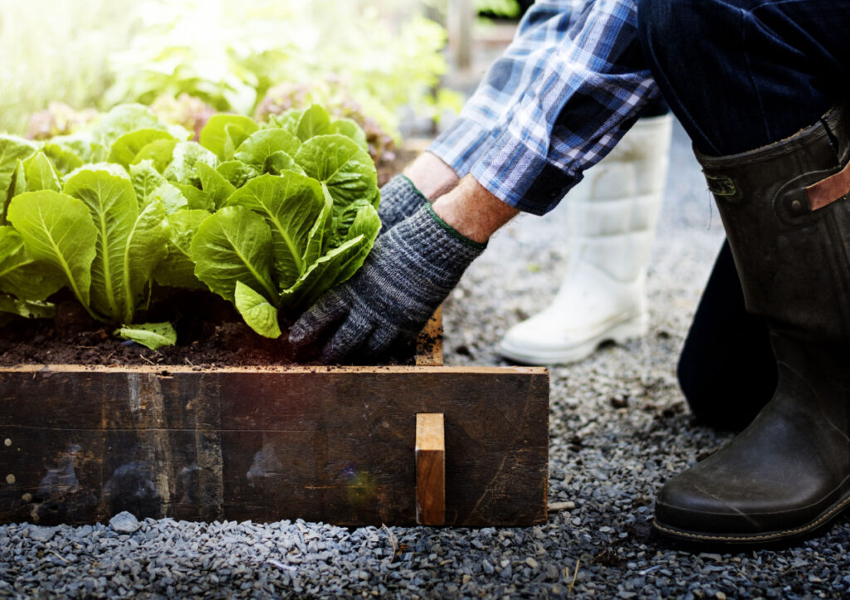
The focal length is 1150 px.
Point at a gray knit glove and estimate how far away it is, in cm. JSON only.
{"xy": [389, 290], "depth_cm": 114.6}
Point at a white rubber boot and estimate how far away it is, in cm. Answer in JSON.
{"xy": [603, 254], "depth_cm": 171.0}
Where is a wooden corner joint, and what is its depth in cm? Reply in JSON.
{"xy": [430, 469], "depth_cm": 104.5}
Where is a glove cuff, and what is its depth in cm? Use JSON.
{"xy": [432, 249], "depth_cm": 114.2}
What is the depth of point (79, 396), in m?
1.09
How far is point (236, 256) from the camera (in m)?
1.15
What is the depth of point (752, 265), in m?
1.11
